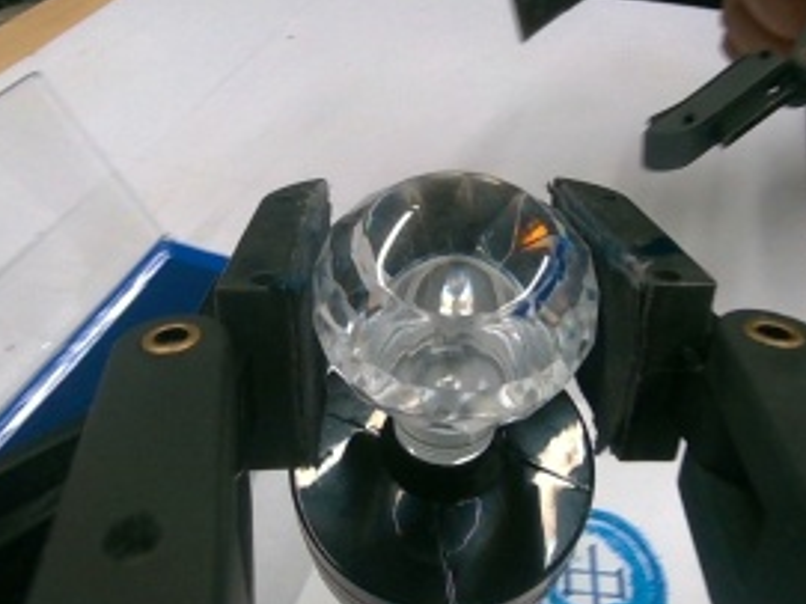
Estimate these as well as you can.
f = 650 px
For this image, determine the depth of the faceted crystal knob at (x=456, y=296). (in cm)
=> Approximately 9.1 cm.
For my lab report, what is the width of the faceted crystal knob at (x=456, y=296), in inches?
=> Approximately 1.5 in.
